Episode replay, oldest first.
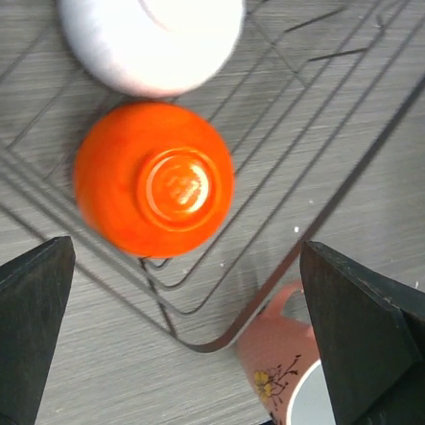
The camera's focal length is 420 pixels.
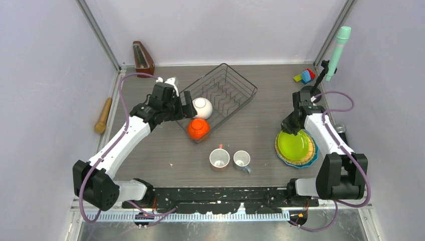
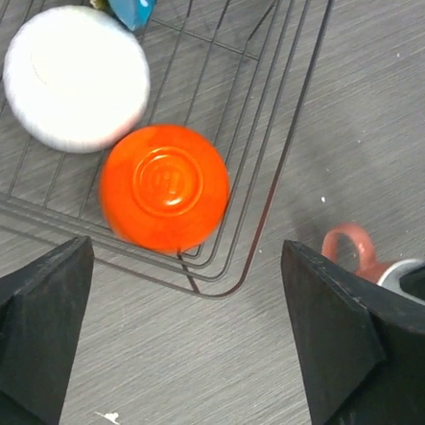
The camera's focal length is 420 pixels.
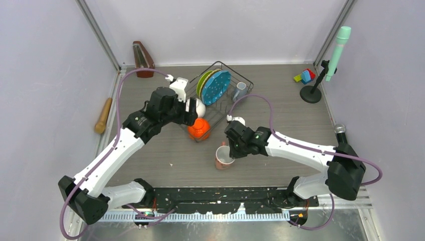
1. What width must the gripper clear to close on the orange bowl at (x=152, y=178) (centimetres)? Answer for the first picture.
Somewhere near 10.3 centimeters.
